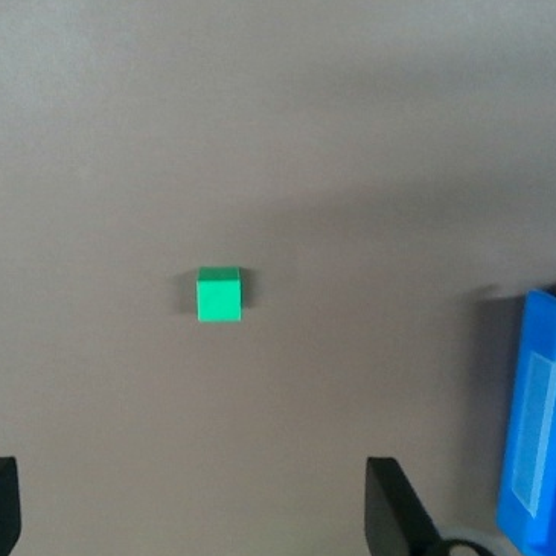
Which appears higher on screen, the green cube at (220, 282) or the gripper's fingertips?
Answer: the green cube at (220, 282)
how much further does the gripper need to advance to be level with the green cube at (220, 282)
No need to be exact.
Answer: 32 centimetres
